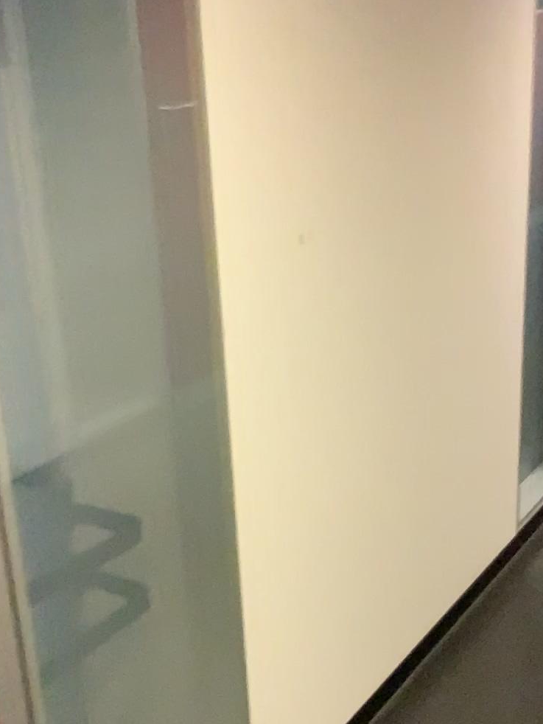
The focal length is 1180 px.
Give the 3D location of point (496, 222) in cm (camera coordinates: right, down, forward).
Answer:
(49, -30, 259)

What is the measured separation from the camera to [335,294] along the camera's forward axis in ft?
6.59

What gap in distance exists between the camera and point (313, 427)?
2.01 metres

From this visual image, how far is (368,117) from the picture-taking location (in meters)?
2.03

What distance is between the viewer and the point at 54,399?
1.44m

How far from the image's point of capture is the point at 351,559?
220 cm

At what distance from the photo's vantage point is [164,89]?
1.67 metres

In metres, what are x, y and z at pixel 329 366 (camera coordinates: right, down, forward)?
(0.10, 0.01, 2.03)

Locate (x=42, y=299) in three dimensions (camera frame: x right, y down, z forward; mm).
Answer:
(-273, -73, 1440)

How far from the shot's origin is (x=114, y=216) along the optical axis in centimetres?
152

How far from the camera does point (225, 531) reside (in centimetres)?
185

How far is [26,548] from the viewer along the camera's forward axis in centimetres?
142

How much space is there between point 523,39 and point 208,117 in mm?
1170
